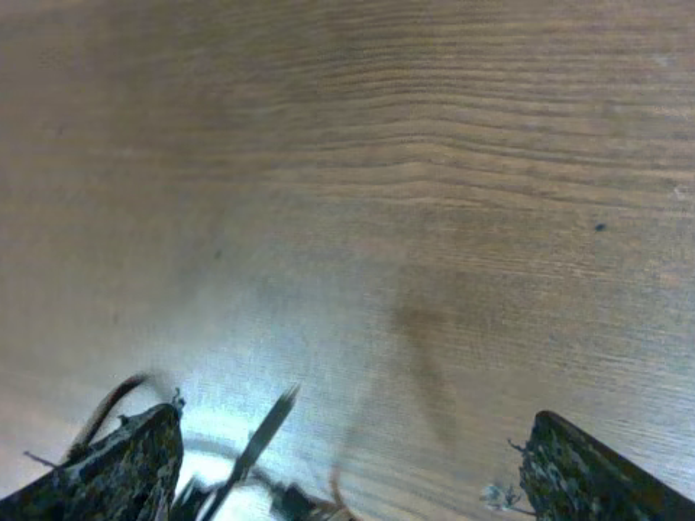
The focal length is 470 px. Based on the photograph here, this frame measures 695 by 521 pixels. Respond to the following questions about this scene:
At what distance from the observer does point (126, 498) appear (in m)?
0.074

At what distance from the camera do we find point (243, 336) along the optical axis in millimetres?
260

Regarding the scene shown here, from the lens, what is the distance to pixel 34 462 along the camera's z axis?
15.05 inches

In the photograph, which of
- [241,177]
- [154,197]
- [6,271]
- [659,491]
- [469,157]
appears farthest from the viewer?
[6,271]

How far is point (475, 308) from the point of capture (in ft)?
0.656

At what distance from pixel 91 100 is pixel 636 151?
0.289 metres

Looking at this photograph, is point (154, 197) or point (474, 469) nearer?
point (474, 469)

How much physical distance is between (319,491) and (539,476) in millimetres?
193

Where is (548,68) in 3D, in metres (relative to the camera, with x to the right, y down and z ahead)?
(0.075, -0.072, 0.173)

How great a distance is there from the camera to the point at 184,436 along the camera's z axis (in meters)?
0.296

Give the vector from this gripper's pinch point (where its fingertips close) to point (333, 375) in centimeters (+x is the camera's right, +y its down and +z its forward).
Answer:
(-0.9, 2.4, 14.3)

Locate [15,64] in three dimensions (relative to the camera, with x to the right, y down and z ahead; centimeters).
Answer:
(-21.7, -12.8, 31.0)

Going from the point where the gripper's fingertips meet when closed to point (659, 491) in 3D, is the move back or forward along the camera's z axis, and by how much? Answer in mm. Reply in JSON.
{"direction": "back", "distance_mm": 33}

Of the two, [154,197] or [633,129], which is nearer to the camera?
[633,129]

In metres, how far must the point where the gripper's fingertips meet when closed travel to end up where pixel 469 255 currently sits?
0.120

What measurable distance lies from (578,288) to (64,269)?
31.6cm

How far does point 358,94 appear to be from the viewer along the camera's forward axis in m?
0.208

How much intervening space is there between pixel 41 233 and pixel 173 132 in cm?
14.3

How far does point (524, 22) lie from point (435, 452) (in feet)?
0.615

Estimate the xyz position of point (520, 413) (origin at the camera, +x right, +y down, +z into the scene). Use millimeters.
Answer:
(74, 65, 198)

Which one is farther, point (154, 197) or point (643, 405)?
point (154, 197)

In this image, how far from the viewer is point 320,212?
0.226m

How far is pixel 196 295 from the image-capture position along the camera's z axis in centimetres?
27.2

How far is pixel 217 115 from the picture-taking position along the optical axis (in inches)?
9.60

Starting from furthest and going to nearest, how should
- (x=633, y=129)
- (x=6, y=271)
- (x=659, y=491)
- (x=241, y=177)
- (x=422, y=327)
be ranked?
(x=6, y=271)
(x=241, y=177)
(x=422, y=327)
(x=633, y=129)
(x=659, y=491)

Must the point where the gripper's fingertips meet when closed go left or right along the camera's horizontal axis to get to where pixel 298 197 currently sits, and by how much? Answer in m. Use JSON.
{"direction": "left", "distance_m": 0.026}

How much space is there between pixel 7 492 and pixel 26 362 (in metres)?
0.140
